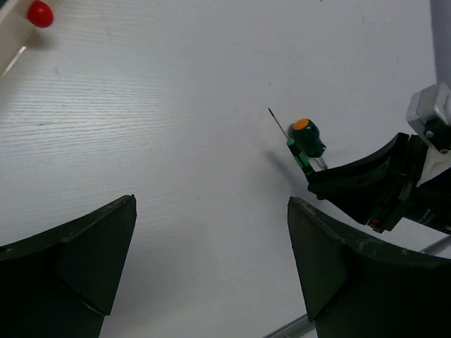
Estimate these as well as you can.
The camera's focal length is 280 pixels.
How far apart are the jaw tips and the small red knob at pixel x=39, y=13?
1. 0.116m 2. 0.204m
2. 0.204m

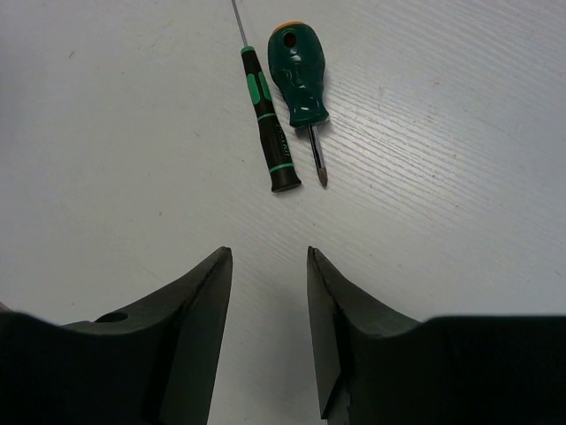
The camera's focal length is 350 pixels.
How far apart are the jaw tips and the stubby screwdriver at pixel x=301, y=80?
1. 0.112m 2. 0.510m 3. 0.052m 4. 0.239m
1. 0.112m

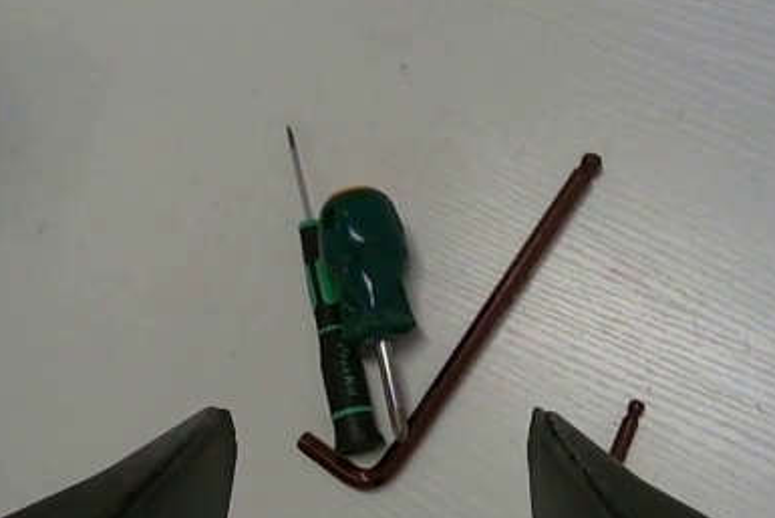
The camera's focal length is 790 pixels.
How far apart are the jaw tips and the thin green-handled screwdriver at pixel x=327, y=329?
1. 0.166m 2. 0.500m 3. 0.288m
1. 0.166m

